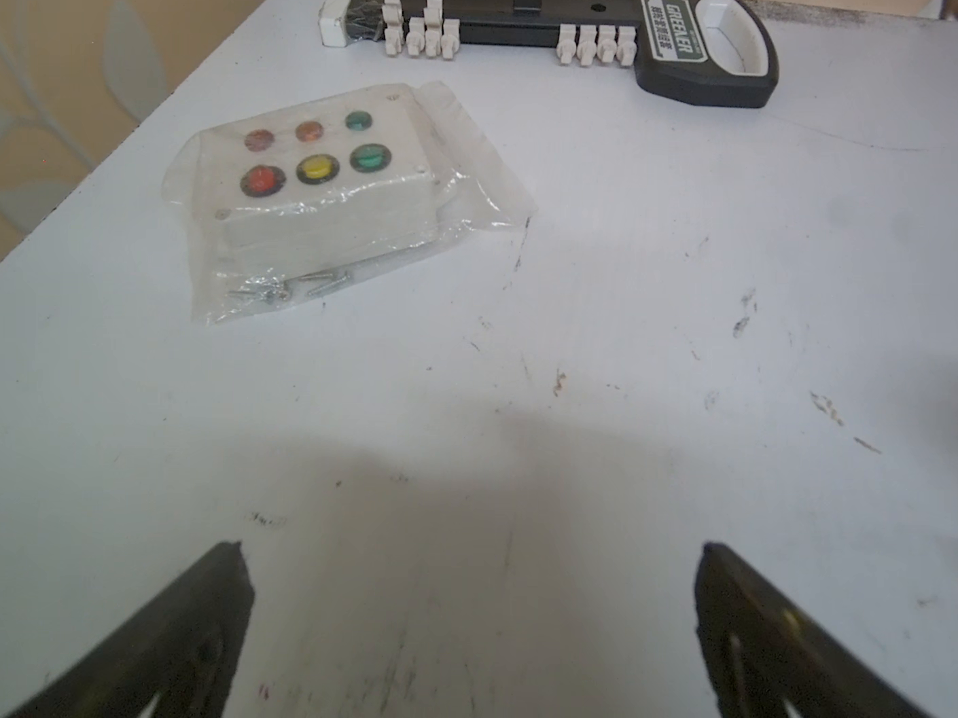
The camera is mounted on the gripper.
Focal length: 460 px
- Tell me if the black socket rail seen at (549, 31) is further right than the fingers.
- yes
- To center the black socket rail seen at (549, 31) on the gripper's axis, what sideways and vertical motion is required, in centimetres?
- 5.0 cm right, 10.5 cm up
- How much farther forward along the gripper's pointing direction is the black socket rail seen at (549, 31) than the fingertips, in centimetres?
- 26.5 cm
